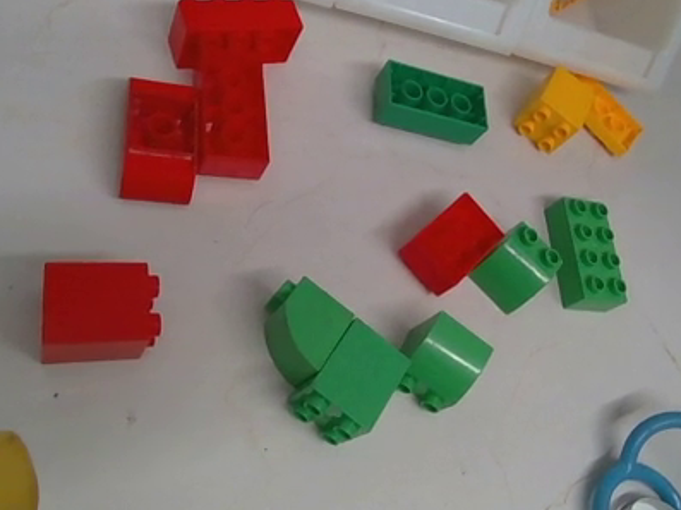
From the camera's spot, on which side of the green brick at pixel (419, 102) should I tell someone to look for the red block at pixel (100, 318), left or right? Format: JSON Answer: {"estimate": "left"}
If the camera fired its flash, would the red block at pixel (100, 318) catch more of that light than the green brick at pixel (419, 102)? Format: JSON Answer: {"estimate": "yes"}
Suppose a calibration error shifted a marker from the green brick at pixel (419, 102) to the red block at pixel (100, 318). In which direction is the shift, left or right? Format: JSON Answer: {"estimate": "left"}
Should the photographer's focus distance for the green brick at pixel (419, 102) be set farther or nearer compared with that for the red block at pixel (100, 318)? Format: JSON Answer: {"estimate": "farther"}
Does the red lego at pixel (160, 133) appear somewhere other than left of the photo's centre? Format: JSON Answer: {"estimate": "no"}
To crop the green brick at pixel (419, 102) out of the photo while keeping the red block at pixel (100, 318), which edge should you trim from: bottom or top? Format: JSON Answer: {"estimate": "top"}
